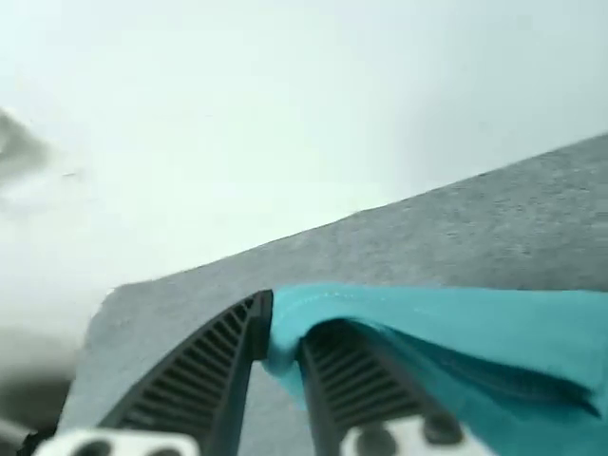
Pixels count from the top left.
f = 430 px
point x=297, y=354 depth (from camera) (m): 0.117
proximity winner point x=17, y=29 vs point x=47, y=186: point x=17, y=29
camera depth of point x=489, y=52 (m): 0.366
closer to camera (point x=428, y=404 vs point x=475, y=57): point x=428, y=404
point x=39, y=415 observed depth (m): 0.861
